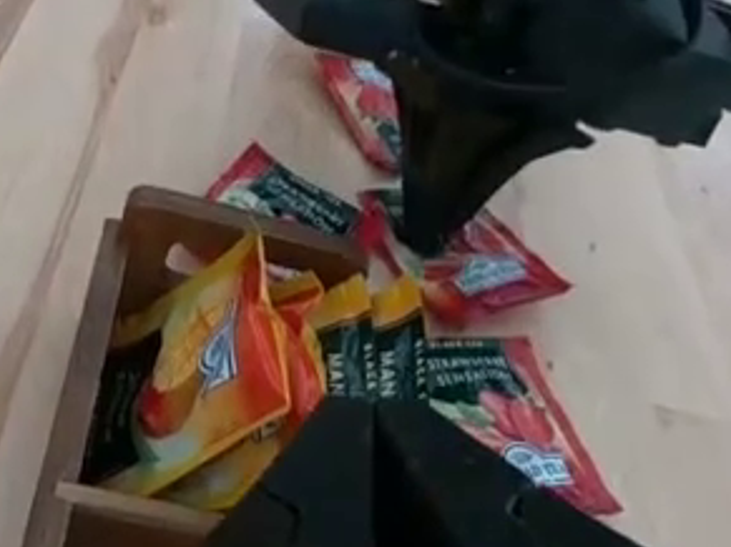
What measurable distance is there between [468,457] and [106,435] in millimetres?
146

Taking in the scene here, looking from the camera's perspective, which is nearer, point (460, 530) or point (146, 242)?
point (460, 530)

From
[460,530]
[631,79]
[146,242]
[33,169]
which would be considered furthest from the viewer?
[33,169]

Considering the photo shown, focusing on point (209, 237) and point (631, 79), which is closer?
point (209, 237)

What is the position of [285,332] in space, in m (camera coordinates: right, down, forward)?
(-0.020, 0.014, 0.198)

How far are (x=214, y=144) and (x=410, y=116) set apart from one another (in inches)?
3.45

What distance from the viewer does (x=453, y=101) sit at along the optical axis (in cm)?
27.1

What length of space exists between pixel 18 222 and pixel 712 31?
230 millimetres

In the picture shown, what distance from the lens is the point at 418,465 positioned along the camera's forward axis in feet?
0.266

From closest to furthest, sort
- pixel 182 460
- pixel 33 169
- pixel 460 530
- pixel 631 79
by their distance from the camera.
pixel 460 530 → pixel 182 460 → pixel 631 79 → pixel 33 169

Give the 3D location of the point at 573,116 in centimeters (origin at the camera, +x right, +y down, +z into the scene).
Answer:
(6.5, -5.0, 26.5)

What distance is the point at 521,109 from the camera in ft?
0.867

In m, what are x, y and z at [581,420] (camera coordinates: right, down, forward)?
(0.080, 0.055, 0.314)

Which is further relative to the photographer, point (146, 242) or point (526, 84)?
point (526, 84)

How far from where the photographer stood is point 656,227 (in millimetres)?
422

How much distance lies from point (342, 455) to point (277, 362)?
10.5 centimetres

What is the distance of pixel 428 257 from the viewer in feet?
1.076

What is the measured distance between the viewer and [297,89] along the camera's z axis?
0.380 metres

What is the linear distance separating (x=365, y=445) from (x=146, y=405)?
0.130 meters

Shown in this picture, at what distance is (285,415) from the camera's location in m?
0.178

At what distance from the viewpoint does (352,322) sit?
21.9cm

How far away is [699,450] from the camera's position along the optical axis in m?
0.329

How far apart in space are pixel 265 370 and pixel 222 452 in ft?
0.070
